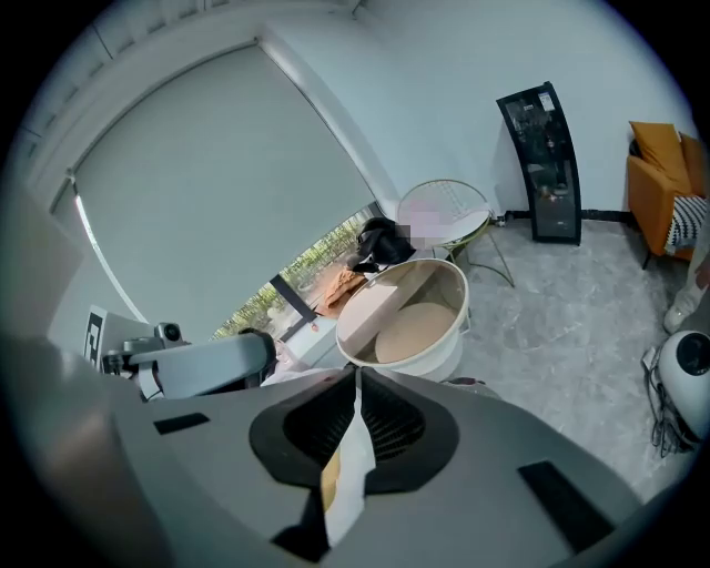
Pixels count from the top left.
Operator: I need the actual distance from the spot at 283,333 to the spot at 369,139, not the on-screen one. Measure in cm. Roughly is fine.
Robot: 143cm.
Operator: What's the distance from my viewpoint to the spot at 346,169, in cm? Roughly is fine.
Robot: 103cm.
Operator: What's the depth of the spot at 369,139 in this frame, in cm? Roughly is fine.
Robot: 85cm.
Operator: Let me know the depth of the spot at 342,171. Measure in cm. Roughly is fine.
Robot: 102cm.
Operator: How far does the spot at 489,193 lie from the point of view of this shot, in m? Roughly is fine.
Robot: 1.30m.
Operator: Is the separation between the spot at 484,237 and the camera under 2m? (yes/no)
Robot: Yes.
